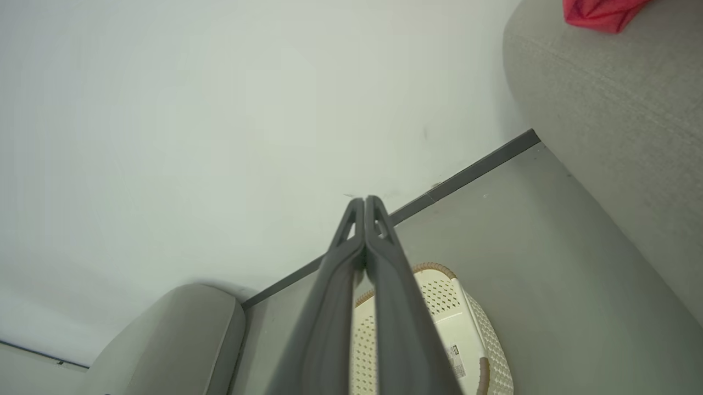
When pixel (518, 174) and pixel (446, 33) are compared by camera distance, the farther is pixel (518, 174).
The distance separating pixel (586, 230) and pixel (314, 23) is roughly fifty-seven centimetres.
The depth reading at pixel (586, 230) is forty-three centimetres.
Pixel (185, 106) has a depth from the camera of fifty-six centimetres.
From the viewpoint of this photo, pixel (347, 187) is seventy-two centimetres away.
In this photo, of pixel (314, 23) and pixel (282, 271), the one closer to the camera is pixel (314, 23).
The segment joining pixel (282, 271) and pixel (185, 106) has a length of sixty-six centimetres.
